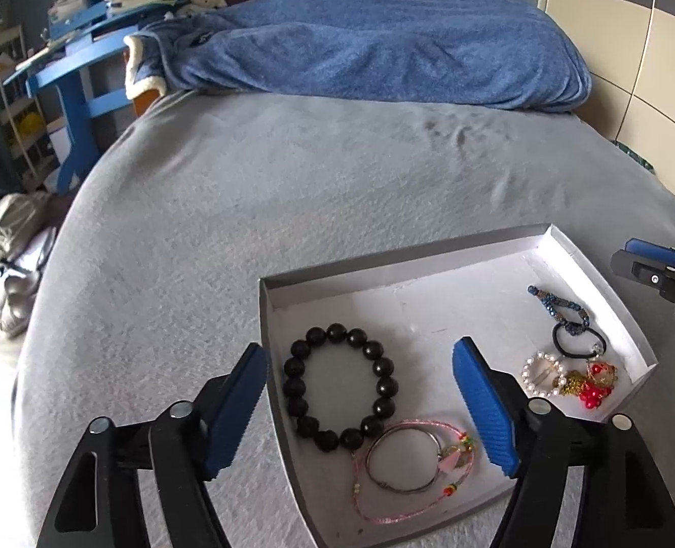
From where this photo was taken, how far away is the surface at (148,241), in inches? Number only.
11.7

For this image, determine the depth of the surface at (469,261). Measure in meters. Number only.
0.272

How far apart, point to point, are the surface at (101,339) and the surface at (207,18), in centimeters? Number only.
104.0

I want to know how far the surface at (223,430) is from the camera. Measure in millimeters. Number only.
75

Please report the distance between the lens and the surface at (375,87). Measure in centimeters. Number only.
68.8

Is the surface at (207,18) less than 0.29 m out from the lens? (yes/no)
no

